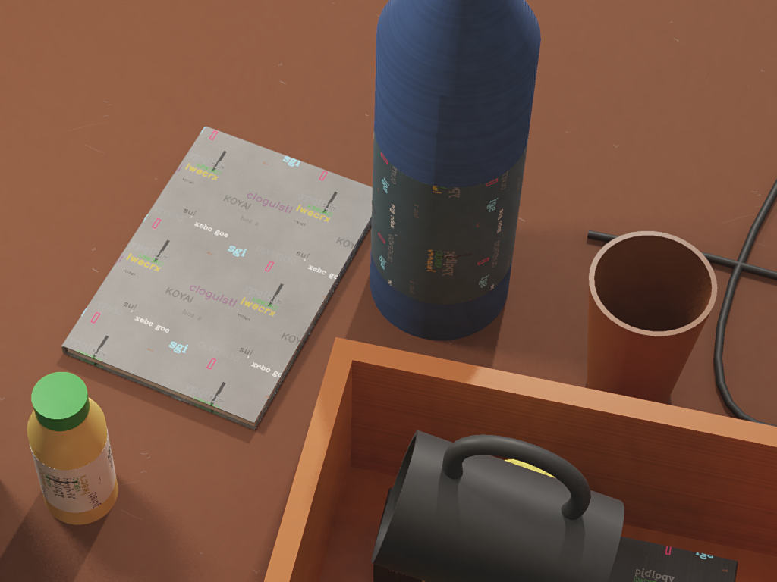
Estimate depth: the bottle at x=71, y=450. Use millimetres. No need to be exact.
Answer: The depth of the bottle at x=71, y=450 is 1056 mm.
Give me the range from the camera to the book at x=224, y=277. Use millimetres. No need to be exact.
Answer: Relative to the camera, the book at x=224, y=277 sits at a depth of 1211 mm.
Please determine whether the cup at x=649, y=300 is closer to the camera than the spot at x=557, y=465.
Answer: No
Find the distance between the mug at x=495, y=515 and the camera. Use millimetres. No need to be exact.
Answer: The range from the camera to the mug at x=495, y=515 is 955 mm.
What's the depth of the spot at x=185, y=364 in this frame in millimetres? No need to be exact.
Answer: From the viewpoint of this photo, the spot at x=185, y=364 is 1174 mm away.
